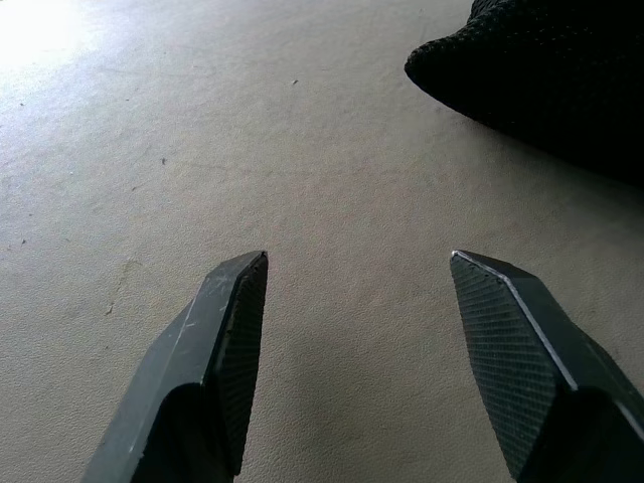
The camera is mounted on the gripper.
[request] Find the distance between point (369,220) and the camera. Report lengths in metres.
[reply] ~0.137m
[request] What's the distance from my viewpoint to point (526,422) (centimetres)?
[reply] ~6.5cm
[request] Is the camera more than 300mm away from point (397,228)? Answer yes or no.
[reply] no
